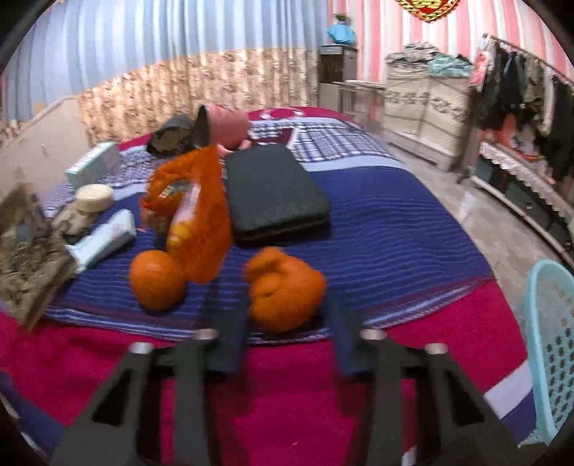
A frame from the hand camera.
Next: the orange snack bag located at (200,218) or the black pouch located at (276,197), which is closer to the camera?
The orange snack bag
